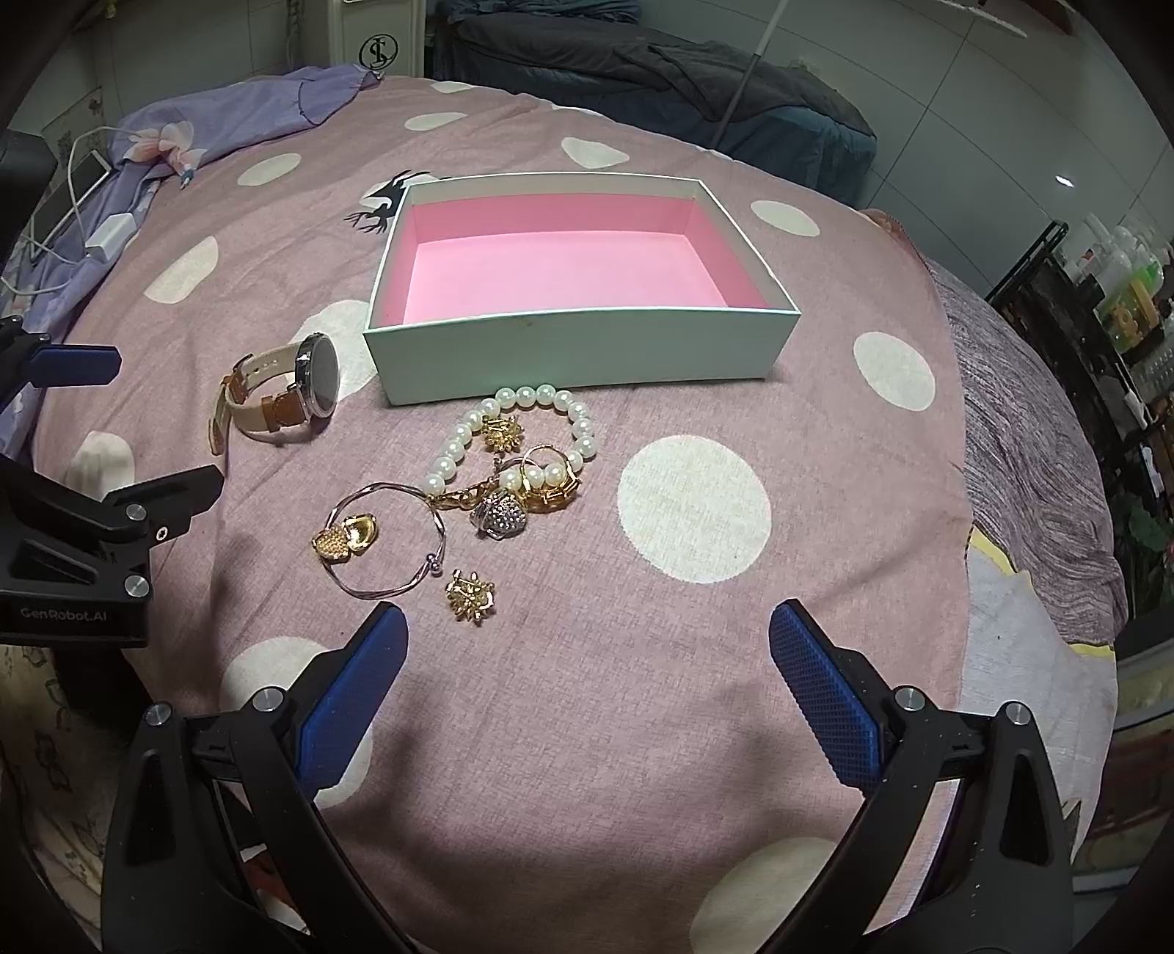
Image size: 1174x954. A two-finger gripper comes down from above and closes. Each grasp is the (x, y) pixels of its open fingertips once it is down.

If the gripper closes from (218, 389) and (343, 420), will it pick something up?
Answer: Yes

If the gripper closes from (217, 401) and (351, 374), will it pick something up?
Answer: Yes

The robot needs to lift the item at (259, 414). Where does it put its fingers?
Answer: [[210, 408], [356, 385]]

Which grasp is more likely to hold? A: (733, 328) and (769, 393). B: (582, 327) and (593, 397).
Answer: B

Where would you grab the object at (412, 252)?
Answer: [[373, 283], [429, 280]]

